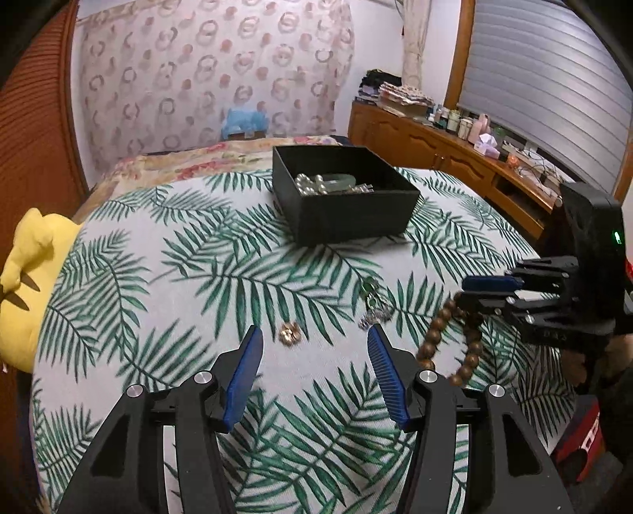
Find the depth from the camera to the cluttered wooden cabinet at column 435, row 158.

50.5 in

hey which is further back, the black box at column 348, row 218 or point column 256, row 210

point column 256, row 210

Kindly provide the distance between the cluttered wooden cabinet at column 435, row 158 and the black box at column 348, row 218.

56.7 in

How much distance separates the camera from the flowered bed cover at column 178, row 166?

39.1 in

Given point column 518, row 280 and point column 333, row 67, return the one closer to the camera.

point column 518, row 280

